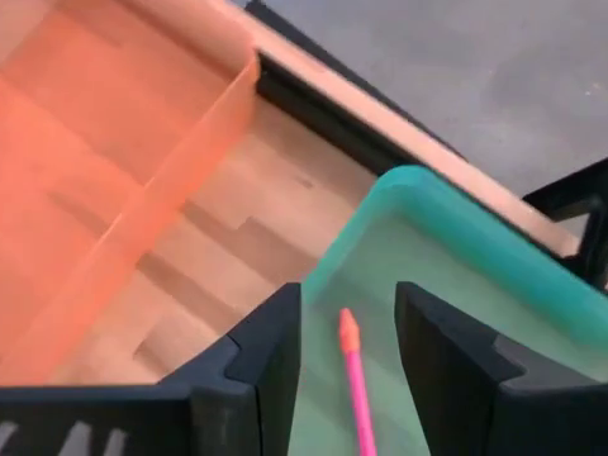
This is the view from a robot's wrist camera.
Q1. depth of point (563, 28)
Use cm. Round it. Write numbers in words.
A1. one hundred twenty-seven centimetres

Q2. What depth does the camera see point (537, 81) at in cm? Round it. Write numbers in words.
A2. one hundred twenty-four centimetres

Q3. depth of point (578, 256)
Use cm. Round it. Write numbers in words.
A3. twenty-four centimetres

Q4. Please report the distance between the lens and point (172, 335). Use cm. Round it. Write numbers in words.
A4. twenty-six centimetres

Q5. How far does the camera sit from point (321, 309) in cm? Round it. Write numbers in words.
A5. twenty-six centimetres

Q6. Looking at this photo, what's the depth of point (98, 221) in cm? Round it. Write numbers in words.
A6. twenty-seven centimetres

